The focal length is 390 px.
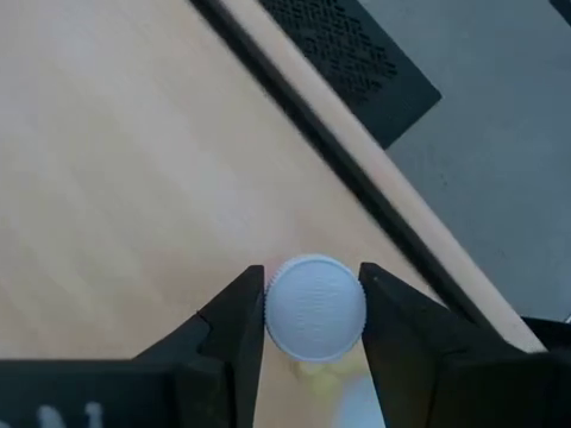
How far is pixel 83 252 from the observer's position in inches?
5.95

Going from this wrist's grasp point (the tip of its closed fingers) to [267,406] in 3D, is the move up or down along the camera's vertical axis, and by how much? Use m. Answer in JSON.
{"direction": "down", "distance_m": 0.060}

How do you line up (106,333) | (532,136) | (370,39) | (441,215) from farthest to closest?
(532,136)
(441,215)
(370,39)
(106,333)

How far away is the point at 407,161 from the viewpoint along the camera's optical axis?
113.6 centimetres

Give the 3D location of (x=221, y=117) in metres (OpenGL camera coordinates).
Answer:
(-0.028, 0.042, -0.168)

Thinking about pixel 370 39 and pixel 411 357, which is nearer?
pixel 411 357

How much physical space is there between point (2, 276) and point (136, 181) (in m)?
0.062

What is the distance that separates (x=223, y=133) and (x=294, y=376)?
107 mm

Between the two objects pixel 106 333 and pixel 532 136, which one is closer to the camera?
pixel 106 333

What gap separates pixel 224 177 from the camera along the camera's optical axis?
0.165m

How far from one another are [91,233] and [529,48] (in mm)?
1506

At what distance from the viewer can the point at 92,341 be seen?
0.148 metres

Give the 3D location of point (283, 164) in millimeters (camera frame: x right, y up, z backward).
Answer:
(-1, 22, -169)

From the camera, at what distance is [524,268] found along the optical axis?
1153mm

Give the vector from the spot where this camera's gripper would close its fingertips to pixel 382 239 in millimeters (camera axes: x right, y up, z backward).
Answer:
(36, 8, -64)

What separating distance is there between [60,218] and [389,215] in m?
0.153

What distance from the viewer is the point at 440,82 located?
118.9 cm

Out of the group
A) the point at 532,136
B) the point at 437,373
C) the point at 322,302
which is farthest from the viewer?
the point at 532,136

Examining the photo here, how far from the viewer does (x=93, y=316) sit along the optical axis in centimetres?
14.9

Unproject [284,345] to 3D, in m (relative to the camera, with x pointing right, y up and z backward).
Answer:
(0.000, -0.031, -0.091)

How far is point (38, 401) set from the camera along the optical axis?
0.036 metres

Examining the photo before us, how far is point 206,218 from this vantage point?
16.1 cm

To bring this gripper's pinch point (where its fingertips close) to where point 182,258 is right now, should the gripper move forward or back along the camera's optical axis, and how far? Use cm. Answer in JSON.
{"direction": "forward", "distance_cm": 4.8}

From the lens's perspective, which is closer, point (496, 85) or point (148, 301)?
point (148, 301)

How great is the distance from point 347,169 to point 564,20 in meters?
1.543

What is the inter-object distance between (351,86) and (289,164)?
39.9 cm

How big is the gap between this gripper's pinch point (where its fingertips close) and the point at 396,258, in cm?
7.6
